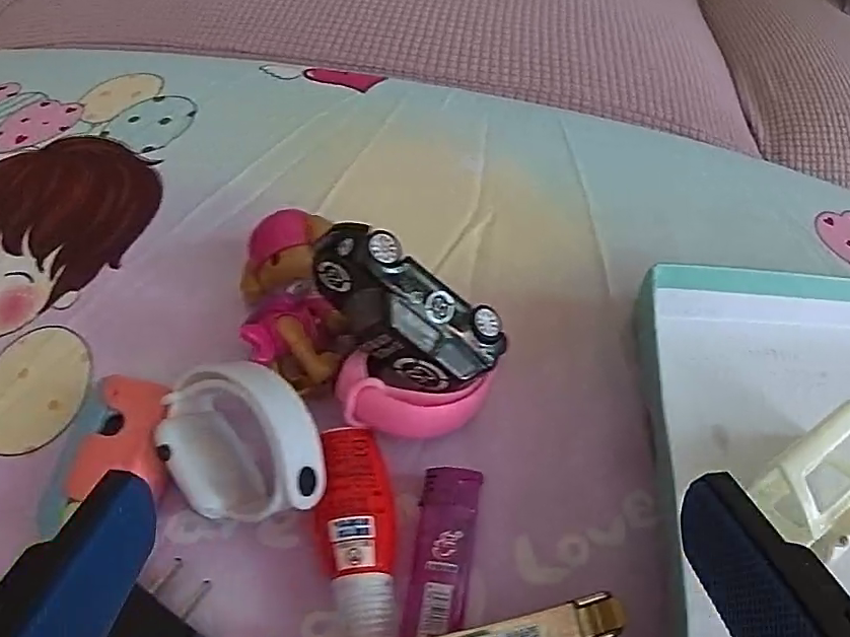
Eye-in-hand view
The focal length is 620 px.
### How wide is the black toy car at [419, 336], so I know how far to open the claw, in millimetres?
35 mm.

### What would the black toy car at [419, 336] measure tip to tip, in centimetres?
6.8 cm.

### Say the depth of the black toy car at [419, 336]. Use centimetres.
19.8 cm.

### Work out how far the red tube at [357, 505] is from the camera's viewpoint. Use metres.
0.192 m.

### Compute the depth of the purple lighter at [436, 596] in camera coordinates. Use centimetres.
18.0 cm.

